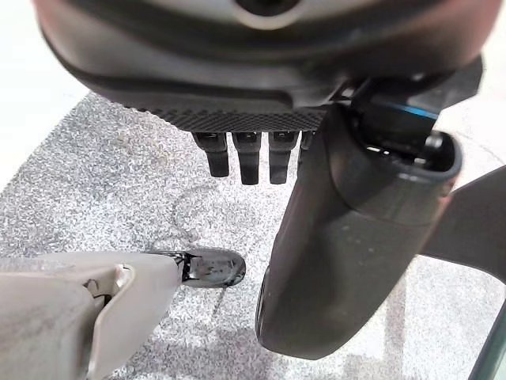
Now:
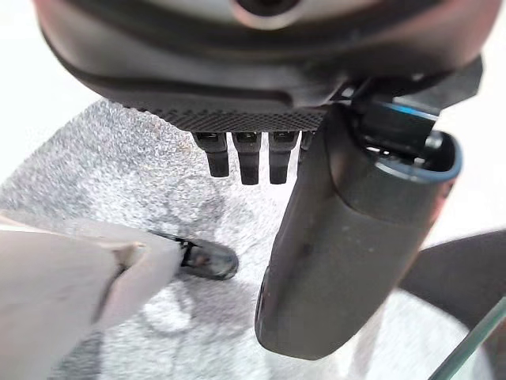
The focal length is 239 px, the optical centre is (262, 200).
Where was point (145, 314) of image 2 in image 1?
[158, 339]
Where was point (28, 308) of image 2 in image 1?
out of view
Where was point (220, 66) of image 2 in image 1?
on the gripper
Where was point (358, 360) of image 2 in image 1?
[389, 336]
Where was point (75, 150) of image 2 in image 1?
[47, 184]
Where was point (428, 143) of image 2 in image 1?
on the gripper
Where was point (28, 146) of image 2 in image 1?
out of view
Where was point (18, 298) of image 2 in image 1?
out of view
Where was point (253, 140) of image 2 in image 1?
on the gripper
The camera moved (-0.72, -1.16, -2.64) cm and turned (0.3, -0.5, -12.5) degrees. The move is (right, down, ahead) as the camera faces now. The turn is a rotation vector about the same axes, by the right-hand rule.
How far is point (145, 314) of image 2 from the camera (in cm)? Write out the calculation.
Match in image 1: (158, 339)
Lens distortion: small
Without the rotation = (158, 339) rotated by (-0.3, 0.5, 12.5) degrees = (133, 314)
Shift in x = 133 - 145 = -12 px
Pixels from centre = 133 - 262 = -129 px
Depth = (focal length * move right - pixels from centre * move ahead) / shift = (239 * (-0.72) - (-129) * (-2.64)) / (-12) = (-172.08 - 340.56) / (-12) = -512.64 / (-12) = 42.7 cm
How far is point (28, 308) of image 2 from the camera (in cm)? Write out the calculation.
Match in image 1: out of view, so can't triangulate
Estimated depth: about 9.2 cm
